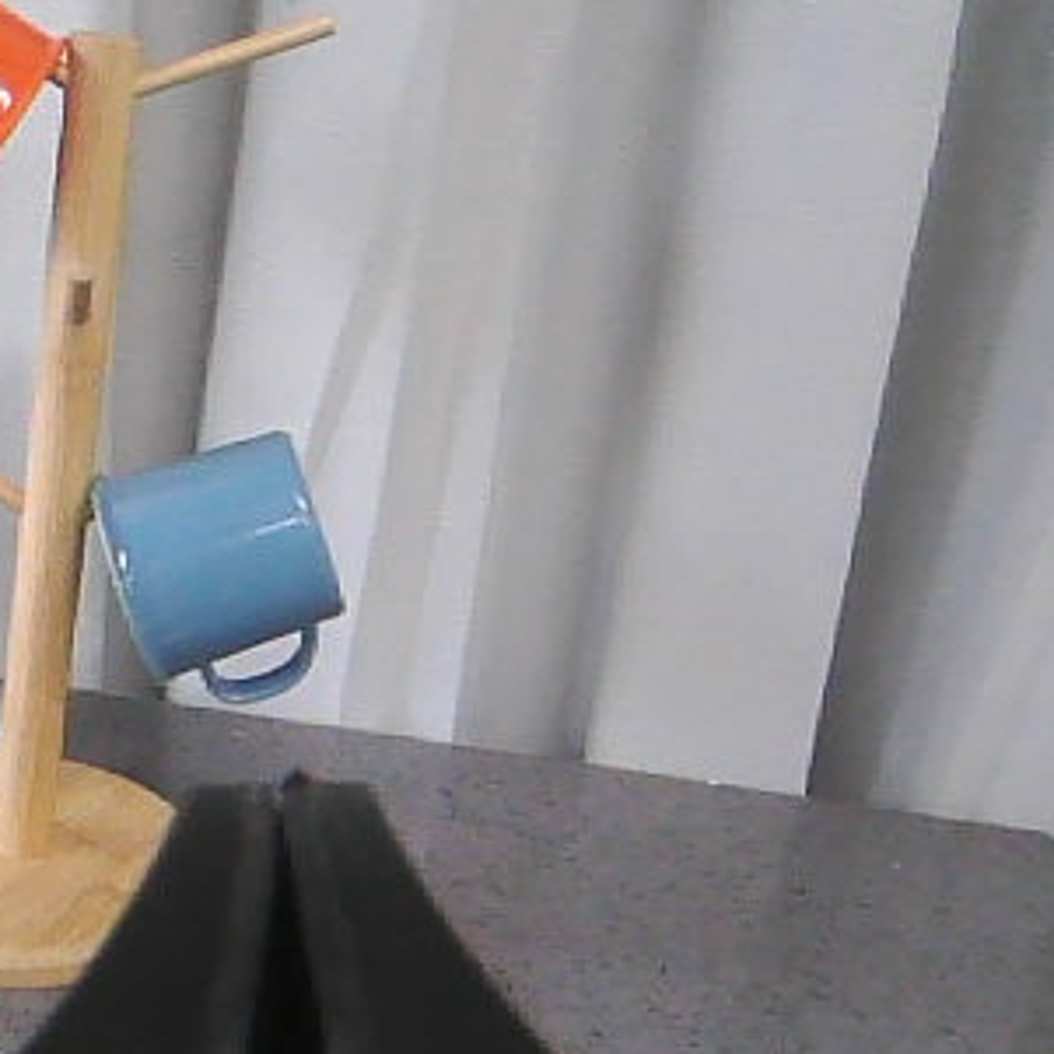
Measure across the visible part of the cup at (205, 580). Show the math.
Physical size ≈ 6.8 cm
Opposite edges: (122, 605), (328, 546)
Size in pixels = √((328 − 122)² + (605 − 546)²) = 214 px
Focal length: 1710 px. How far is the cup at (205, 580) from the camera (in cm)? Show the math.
Distance from the camera = focal length × physical size / size in pixels = 1710 × 6.8 / 214 = 54.3 cm
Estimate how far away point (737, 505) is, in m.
0.693
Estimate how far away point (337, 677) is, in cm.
73.2
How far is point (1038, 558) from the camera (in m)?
0.682
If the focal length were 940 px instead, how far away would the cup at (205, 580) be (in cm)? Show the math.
Distance from the camera = focal length × physical size / size in pixels = 940 × 6.8 / 214 = 29.9 cm
